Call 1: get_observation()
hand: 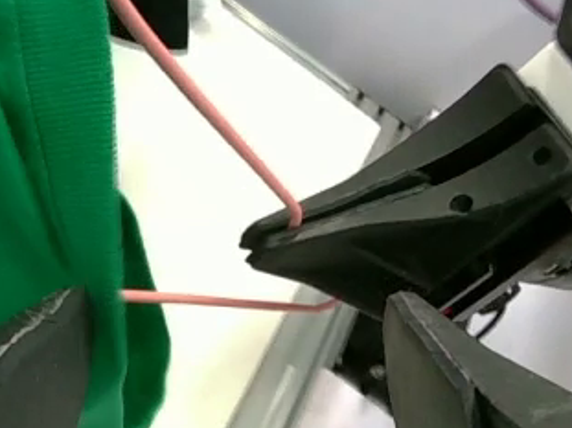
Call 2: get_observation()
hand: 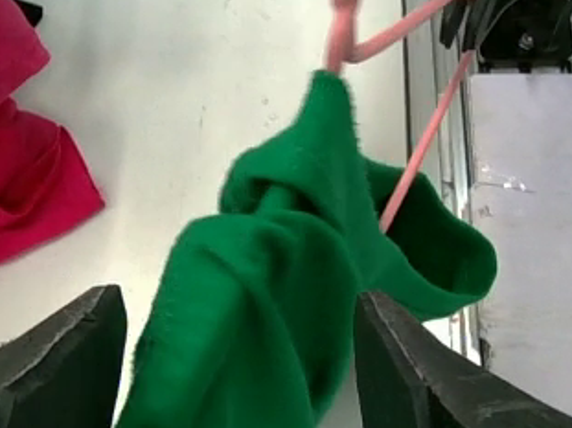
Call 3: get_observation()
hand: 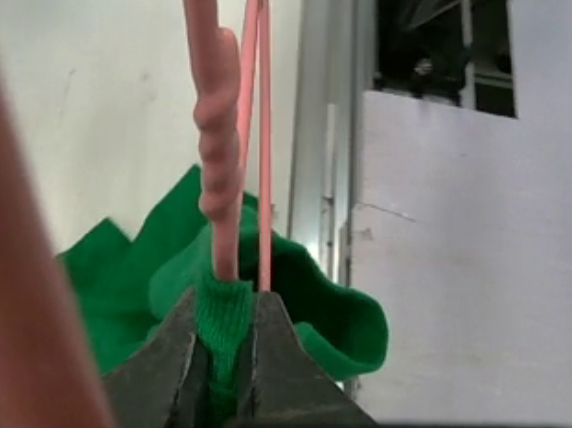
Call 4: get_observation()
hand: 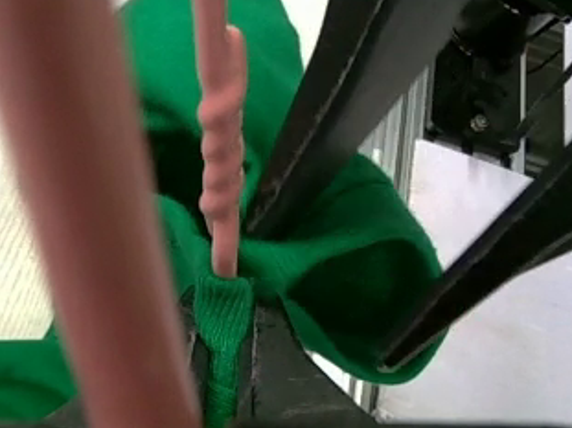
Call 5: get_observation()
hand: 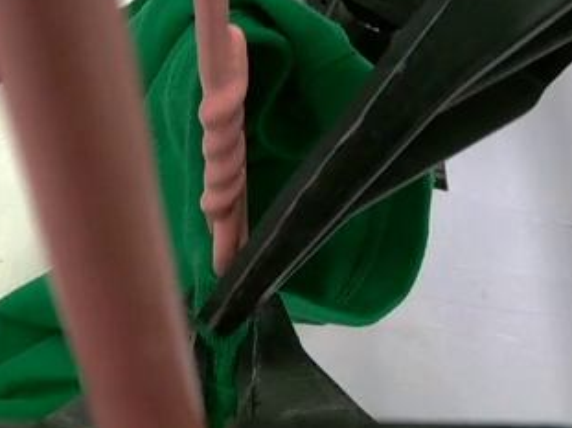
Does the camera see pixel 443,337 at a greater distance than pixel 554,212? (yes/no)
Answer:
no
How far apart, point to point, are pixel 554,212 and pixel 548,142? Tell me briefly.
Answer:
It's about 7.1 centimeters.
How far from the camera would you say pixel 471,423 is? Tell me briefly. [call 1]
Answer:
Roughly 8.8 centimeters from the viewpoint.
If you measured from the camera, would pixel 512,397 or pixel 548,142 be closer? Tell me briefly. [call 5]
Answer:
Pretty sure it's pixel 512,397.
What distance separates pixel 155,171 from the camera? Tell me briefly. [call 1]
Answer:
About 61.7 centimeters from the camera.
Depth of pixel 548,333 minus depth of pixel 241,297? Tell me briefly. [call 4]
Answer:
By about 34.1 centimeters.
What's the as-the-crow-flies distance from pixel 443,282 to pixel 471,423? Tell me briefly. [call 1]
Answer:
~20.4 centimeters
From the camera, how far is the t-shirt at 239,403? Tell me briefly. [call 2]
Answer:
Roughly 15.2 centimeters from the viewpoint.
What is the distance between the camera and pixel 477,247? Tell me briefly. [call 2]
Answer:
32.6 centimeters.
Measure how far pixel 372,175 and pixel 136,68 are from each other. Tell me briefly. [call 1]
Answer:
~44.6 centimeters
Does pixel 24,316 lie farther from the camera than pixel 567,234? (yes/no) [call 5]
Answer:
no
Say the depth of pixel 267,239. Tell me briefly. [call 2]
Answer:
Depth: 14.1 centimeters.
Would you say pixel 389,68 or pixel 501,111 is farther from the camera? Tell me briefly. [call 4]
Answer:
I think pixel 501,111.
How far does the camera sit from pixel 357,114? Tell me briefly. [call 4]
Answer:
13.4 centimeters from the camera.
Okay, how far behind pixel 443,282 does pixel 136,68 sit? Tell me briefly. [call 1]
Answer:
Looks like 38.4 centimeters.
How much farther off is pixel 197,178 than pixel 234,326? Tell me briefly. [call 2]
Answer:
Depth difference is 40.1 centimeters.
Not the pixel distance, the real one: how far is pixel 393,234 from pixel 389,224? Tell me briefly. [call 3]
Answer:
0.7 centimeters or so.
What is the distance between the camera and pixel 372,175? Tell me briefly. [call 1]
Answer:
It's about 27.8 centimeters away.
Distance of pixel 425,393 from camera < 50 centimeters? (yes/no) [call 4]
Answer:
yes
